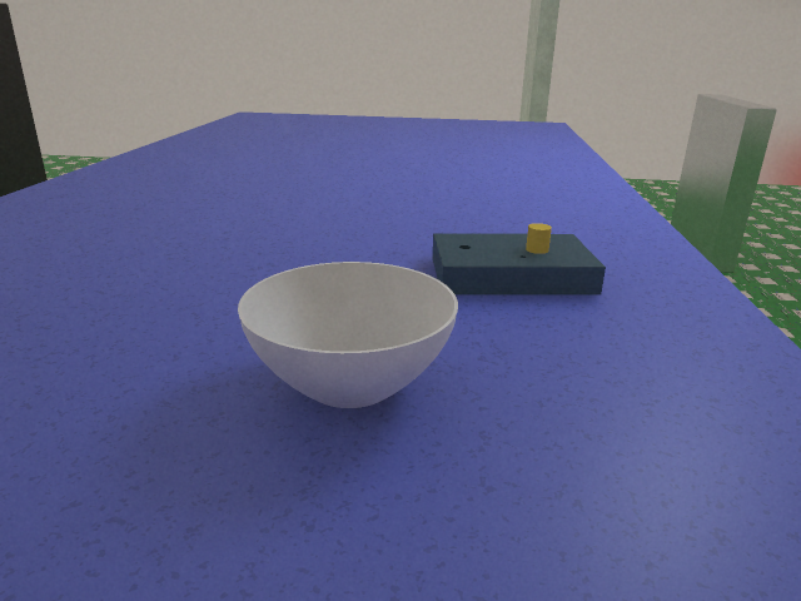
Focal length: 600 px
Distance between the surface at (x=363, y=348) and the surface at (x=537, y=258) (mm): 171
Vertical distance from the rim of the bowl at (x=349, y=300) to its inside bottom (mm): 45
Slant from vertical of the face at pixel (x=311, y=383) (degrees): 31
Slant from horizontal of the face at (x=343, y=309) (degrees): 56
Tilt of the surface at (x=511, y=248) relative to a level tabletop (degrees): 0
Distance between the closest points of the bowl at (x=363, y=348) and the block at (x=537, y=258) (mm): 84
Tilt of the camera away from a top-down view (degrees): 66
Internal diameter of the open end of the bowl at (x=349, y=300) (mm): 109
